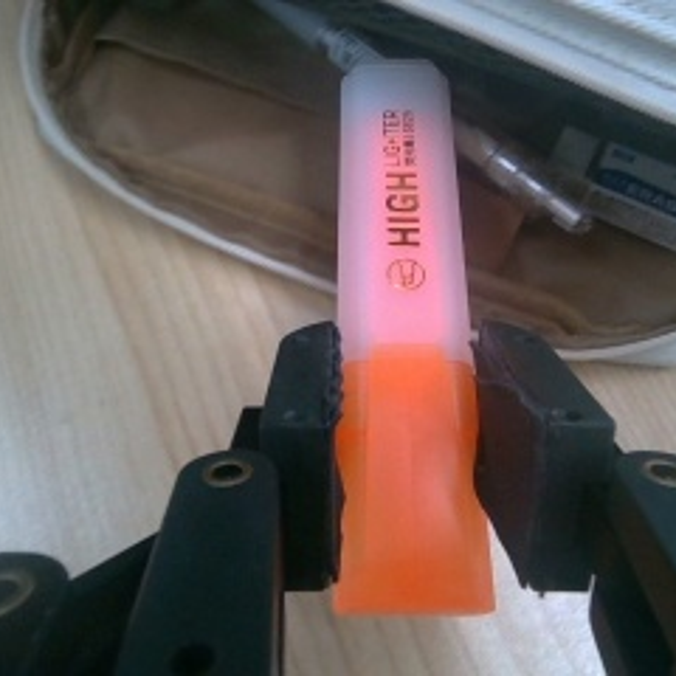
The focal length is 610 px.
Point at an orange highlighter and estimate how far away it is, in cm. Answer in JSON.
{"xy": [415, 570], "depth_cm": 7.6}
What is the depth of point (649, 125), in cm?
15.8
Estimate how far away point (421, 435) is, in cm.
8.3
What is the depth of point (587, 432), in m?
0.068
